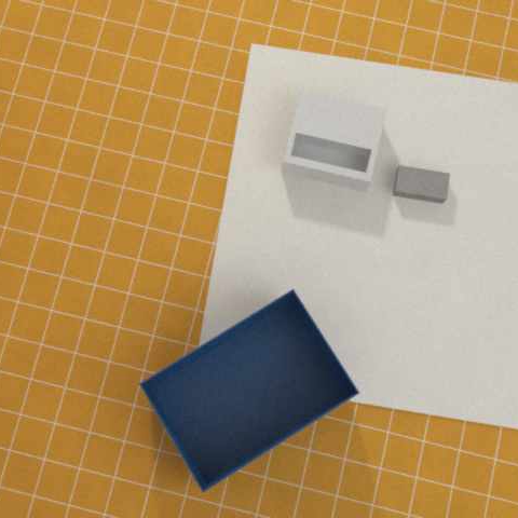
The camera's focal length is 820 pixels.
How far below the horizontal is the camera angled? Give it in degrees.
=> 79
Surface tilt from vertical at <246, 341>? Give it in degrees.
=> 90
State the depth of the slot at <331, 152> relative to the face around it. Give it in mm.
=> 27
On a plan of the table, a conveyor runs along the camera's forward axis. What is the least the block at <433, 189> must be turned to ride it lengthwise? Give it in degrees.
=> 84
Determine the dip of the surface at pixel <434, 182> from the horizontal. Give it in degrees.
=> 0
